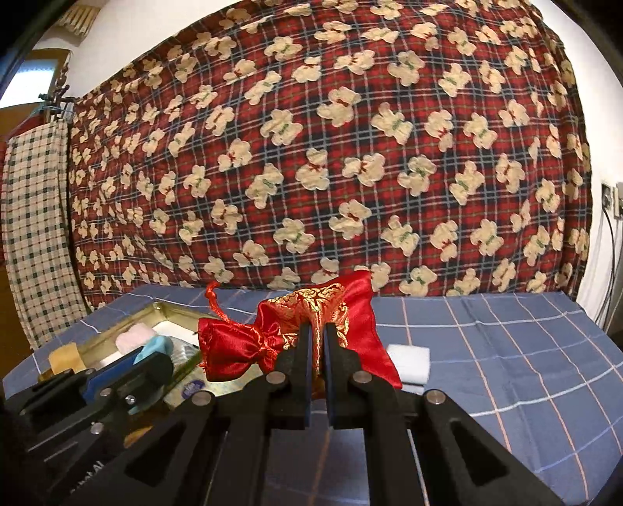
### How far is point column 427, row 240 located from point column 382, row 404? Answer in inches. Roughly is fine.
16

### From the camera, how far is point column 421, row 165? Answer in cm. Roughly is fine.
36

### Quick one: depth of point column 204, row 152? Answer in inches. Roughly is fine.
16

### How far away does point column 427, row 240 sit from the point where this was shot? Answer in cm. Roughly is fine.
41

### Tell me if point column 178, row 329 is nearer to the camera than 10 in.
No.

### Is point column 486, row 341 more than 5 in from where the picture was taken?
Yes.

